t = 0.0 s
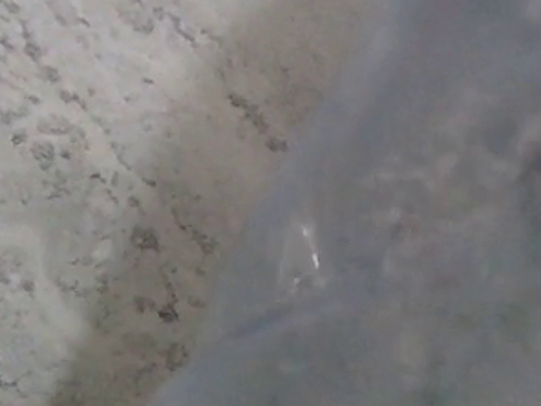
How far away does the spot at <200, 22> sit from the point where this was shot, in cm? Maybe 9.5 cm.
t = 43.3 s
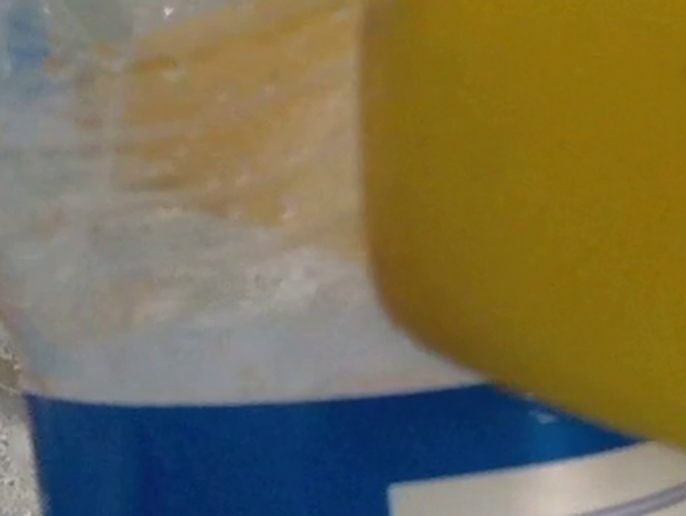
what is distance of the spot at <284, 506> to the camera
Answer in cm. Around 4.6 cm.
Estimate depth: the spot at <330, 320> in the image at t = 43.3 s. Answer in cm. 4.9 cm or so.
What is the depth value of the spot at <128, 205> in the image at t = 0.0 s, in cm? Its depth is about 9.4 cm.
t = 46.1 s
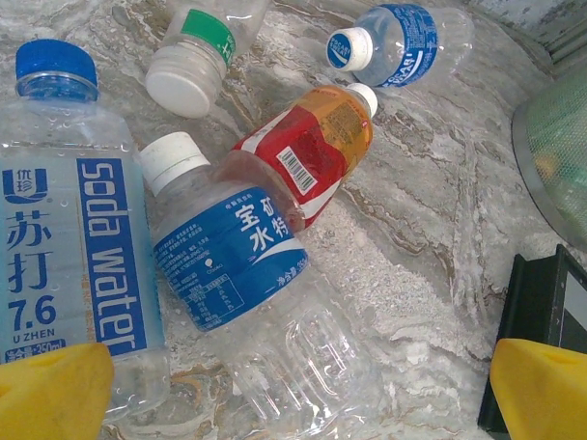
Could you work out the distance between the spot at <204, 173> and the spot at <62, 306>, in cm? About 8.3 cm apart.
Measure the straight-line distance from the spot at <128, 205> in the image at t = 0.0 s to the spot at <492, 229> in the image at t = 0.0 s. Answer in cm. That's roughly 4.7 cm.
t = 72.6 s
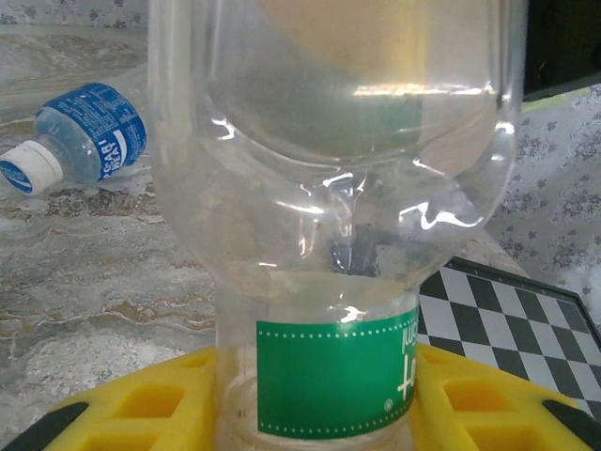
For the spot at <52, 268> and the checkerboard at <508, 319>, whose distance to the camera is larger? It's the checkerboard at <508, 319>.
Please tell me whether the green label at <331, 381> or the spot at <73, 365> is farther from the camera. It's the spot at <73, 365>.
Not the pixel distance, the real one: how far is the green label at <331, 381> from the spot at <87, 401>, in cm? About 4.3 cm, straight-line.
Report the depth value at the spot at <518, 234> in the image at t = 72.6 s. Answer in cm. Around 61.0 cm.
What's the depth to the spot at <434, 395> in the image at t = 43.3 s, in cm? Roughly 4.6 cm from the viewpoint.
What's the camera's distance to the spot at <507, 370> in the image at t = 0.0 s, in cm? Estimated at 8.6 cm.
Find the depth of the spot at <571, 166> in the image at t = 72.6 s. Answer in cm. About 53.2 cm from the camera.
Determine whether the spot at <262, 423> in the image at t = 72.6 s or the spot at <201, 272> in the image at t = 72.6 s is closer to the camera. Pretty sure it's the spot at <262, 423> in the image at t = 72.6 s.
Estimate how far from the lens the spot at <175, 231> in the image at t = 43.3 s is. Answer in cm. 5.3 cm or so.
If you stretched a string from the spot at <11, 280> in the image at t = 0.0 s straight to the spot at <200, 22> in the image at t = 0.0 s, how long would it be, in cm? Around 4.1 cm, point to point.
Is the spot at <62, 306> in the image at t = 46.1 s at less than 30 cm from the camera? yep
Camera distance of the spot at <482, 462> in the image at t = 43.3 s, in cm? It's roughly 4.6 cm from the lens.
